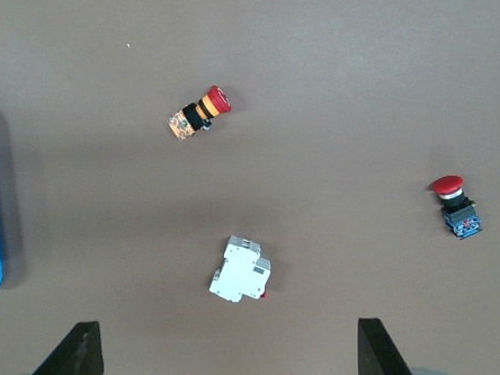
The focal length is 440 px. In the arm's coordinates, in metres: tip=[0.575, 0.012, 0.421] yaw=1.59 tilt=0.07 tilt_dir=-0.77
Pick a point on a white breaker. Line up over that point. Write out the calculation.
White breaker: at (244, 274)
Going straight down, the gripper lands at: (263, 160)
Gap right in the image: about -0.025 m
Gap up in the image: about -0.145 m
Image right, in the arm's axes = (cos(yaw), sin(yaw)) = (cos(1.59), sin(1.59)) = (-0.019, 1.000)
Image up, in the arm's axes = (-sin(yaw), cos(yaw)) = (-1.000, -0.019)
Move = gap right * image right + gap up * image up = -0.025 * (-0.019, 1.000) + (-0.145) * (-1.000, -0.019) = (0.145, -0.022) m
Target = tip + move = (0.575, 0.012) + (0.145, -0.022) = (0.720, -0.010) m
Length of the move = sqrt(0.145^2 + (-0.022)^2) = 0.147 m
Lined up to begin with (within 0.02 m)? 0.147 >= 0.02, so no
